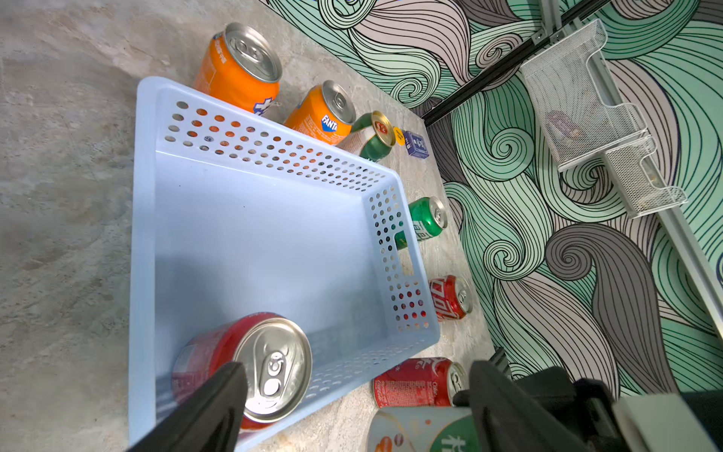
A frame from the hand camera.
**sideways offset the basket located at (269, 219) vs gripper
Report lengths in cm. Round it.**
11 to the left

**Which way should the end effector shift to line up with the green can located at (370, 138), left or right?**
right

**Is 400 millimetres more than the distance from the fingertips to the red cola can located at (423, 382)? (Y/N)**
Y.

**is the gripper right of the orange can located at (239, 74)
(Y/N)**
Y.

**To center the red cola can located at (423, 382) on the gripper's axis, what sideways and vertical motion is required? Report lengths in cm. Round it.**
8 to the right, 20 down

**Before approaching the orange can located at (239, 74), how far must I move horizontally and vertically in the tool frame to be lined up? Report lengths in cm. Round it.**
10 to the left, 10 up

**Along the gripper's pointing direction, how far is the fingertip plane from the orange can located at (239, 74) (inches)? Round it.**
8

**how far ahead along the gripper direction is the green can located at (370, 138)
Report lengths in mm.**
307

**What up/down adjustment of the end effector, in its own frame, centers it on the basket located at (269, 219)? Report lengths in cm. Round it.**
4 down

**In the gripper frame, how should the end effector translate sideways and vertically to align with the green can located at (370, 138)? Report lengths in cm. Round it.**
2 to the right, 4 up

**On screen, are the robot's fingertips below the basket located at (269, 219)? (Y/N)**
Y.

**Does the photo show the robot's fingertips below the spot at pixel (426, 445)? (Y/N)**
N.

